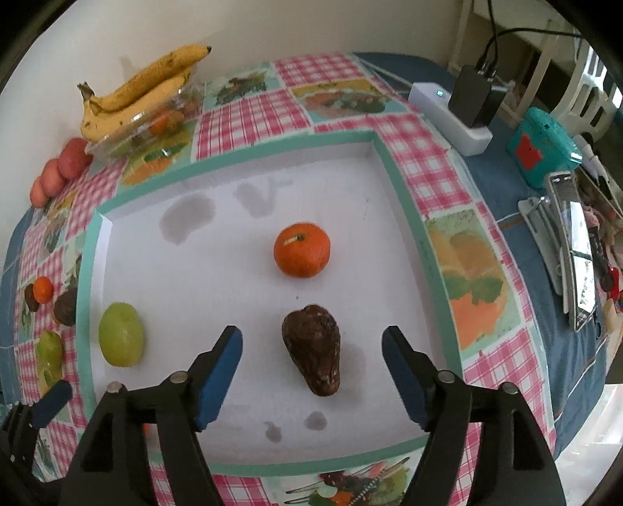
Measured in 3D, the distance from the power strip near column 451, row 116 to the surface at column 231, row 81 is 0.321 m.
The camera is separated from the orange near column 301, row 249 by 0.139 m.
The additional distance from the camera to the tray near column 218, row 273, beyond the dark brown wrinkled avocado near column 314, row 348, is 0.046 m.
Along the camera's viewing axis, the surface at column 301, row 178 is 0.191 m out.
In this image, the depth of the surface at column 156, row 371 is roughly 0.146 m.
From the camera's viewpoint, the farther of the surface at column 208, row 136 and the green fruit near column 121, row 335 is the surface at column 208, row 136.
The estimated distance from the tray near column 218, row 273 to the dark brown wrinkled avocado near column 314, row 348 is 0.092 m.
